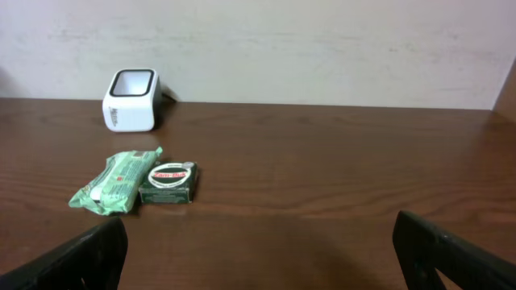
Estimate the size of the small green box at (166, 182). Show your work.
Actual size ≈ 6.4 cm
Edge pixels: (143, 182), (195, 182)
Apparent size = 195 - 143 = 52 px
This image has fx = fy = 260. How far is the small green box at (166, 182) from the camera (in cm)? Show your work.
Depth = focal length · actual size / apparent size = 260 · 6.4 / 52 = 32.0 cm
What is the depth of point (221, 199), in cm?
34.0
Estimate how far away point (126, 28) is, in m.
0.535
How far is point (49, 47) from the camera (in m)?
0.558
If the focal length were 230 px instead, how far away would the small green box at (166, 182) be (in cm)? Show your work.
Depth = focal length · actual size / apparent size = 230 · 6.4 / 52 = 28.3 cm
